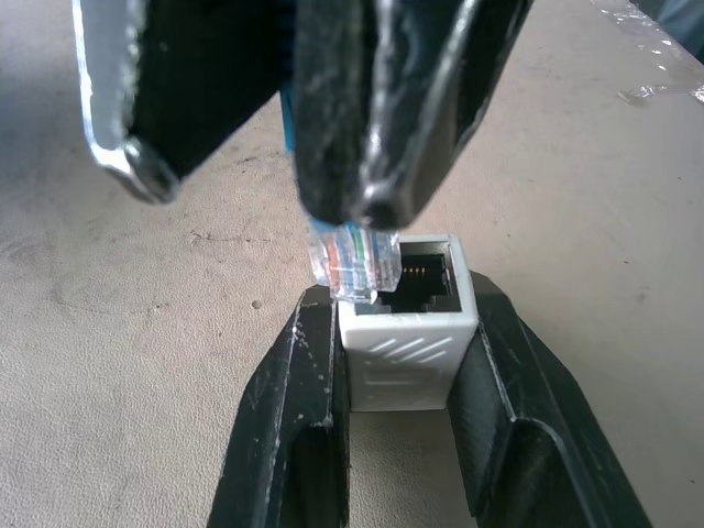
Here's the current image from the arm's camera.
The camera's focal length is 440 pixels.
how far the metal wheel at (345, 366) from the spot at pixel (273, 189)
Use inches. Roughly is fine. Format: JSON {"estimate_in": null}
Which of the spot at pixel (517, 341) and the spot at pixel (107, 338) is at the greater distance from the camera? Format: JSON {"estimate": "spot at pixel (107, 338)"}
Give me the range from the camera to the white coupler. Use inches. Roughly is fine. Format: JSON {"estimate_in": 3}
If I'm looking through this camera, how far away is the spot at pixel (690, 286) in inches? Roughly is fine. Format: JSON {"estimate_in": 4}
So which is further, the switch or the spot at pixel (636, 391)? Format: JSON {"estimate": null}
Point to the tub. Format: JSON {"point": null}
